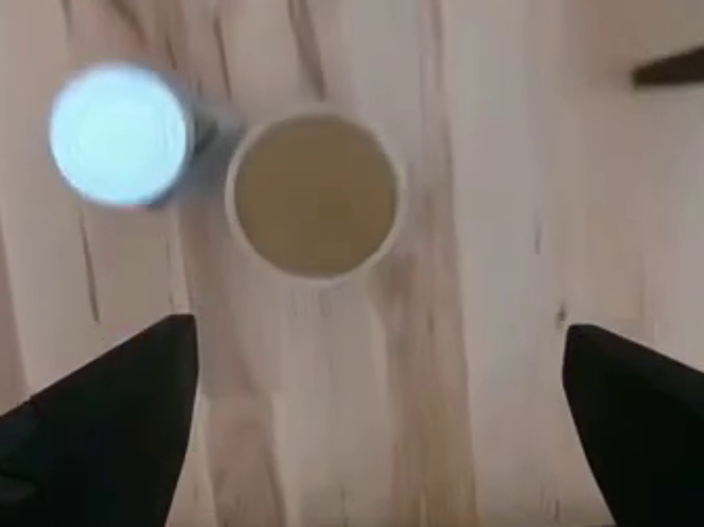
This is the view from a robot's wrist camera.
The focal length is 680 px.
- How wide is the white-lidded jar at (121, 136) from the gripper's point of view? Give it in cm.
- 4.6 centimeters
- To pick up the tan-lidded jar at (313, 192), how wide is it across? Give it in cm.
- 5.7 centimeters
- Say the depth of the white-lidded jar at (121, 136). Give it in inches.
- 8.6 inches
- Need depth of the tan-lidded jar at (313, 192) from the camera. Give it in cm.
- 21.6 centimeters
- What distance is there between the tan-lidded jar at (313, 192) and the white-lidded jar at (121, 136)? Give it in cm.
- 6.5 centimeters
